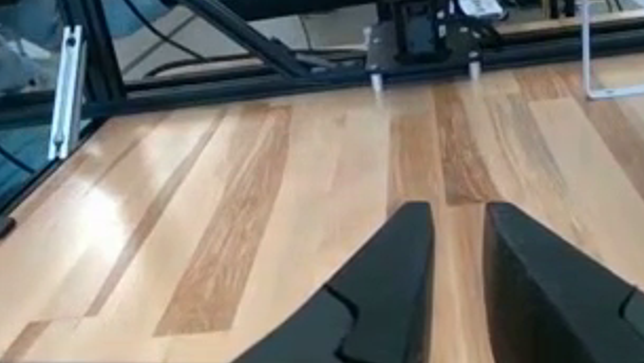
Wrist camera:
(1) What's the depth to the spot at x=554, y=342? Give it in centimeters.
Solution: 7.2
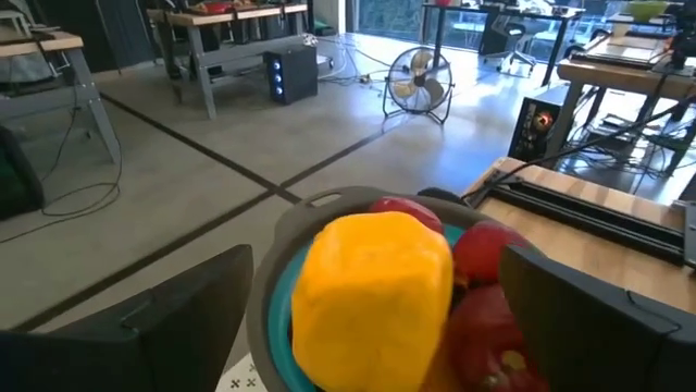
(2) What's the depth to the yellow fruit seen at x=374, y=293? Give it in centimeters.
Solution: 14.3
